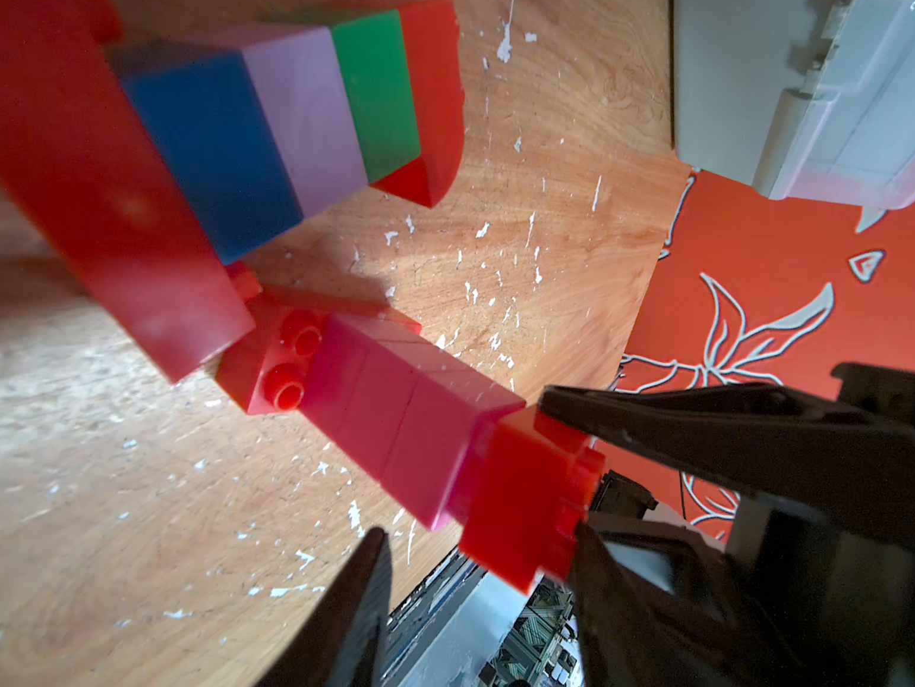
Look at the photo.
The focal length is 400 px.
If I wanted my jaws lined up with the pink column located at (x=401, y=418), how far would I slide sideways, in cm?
left by 1.8 centimetres
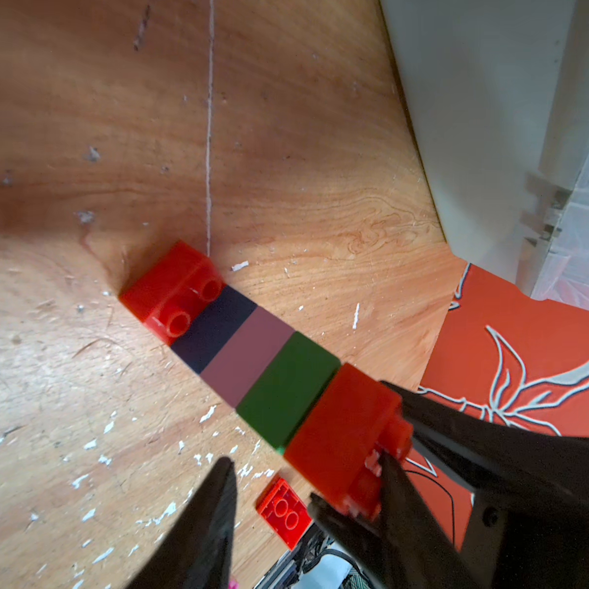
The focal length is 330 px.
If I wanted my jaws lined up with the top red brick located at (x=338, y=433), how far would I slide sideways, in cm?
right by 1.1 centimetres
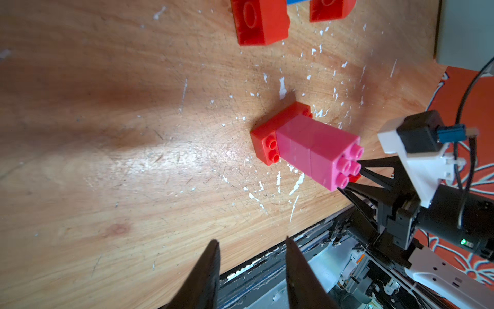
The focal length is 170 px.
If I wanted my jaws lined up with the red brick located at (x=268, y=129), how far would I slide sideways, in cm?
right by 1.8 centimetres
